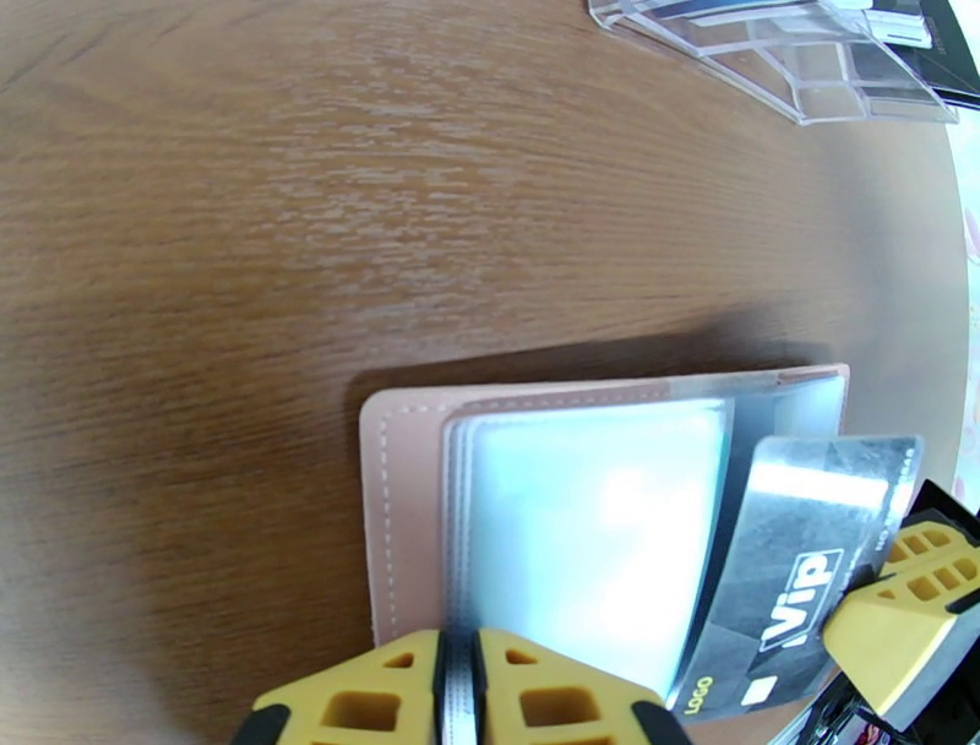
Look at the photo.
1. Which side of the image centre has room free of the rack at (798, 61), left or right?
left
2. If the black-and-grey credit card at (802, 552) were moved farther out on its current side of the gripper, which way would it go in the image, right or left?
right
